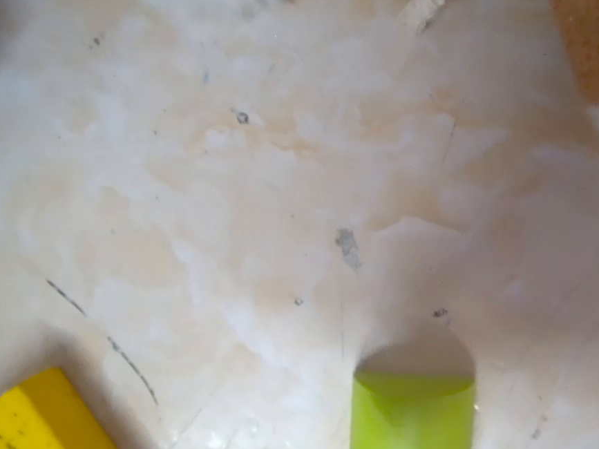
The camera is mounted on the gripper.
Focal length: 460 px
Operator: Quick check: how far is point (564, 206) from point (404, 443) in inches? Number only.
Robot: 3.0
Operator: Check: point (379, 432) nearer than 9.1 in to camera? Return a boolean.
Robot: true
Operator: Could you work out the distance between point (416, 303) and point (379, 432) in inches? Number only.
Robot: 1.4
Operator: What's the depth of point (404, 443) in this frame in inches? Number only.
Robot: 4.5
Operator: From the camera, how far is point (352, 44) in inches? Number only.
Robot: 5.4
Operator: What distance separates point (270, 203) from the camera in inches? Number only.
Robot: 5.7
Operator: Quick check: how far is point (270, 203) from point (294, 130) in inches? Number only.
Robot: 0.8
